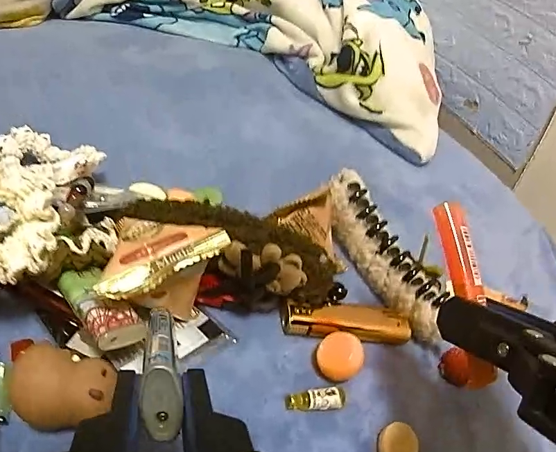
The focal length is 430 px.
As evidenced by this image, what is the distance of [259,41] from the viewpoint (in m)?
0.57

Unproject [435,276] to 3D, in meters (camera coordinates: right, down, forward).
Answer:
(0.103, 0.029, 0.262)

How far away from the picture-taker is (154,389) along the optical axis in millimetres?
102

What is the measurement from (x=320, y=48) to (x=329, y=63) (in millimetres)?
41

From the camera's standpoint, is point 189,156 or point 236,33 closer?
point 189,156

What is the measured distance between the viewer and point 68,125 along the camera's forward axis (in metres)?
0.31

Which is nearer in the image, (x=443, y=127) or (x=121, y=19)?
(x=121, y=19)

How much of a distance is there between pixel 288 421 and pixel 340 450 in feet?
0.10

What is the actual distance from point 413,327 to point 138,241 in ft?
0.54

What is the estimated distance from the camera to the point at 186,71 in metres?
0.45

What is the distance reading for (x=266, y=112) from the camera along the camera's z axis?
1.372 feet

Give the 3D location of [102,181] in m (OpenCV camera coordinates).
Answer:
(-0.115, -0.031, 0.264)

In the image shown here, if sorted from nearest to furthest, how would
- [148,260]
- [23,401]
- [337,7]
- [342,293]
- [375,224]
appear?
[23,401] → [148,260] → [342,293] → [375,224] → [337,7]

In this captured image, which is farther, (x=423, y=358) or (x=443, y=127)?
(x=443, y=127)

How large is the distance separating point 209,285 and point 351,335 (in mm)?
76

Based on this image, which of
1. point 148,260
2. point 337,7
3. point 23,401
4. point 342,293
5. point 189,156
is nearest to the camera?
point 23,401

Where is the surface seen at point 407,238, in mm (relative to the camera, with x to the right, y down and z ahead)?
(103, 7, 325)

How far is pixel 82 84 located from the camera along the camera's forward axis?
369 millimetres

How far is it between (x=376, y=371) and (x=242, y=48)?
49.0cm

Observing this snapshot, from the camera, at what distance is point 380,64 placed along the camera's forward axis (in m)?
0.46

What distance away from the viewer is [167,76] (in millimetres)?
429

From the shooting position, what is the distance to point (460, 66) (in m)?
0.69

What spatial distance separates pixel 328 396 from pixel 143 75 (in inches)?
14.54
